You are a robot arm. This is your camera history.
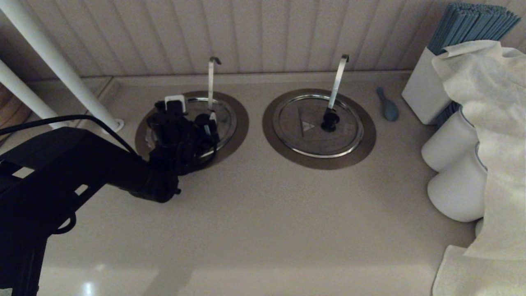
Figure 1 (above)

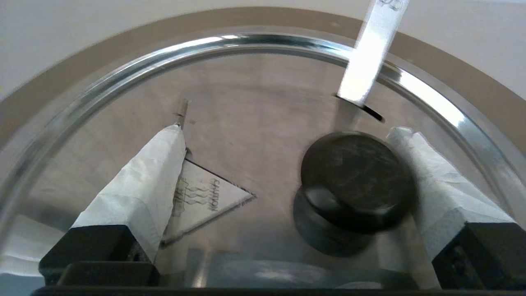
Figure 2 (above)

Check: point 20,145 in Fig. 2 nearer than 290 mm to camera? yep
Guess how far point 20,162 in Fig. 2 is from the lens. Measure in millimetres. The camera's distance to point 20,162 in Fig. 2 comes out to 118 mm.
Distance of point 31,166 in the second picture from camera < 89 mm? nope
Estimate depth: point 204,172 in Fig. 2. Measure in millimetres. Measured from the camera, point 204,172 in Fig. 2 is 131 mm away.
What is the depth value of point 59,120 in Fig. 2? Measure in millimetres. The camera sees point 59,120 in Fig. 2 at a depth of 131 mm.
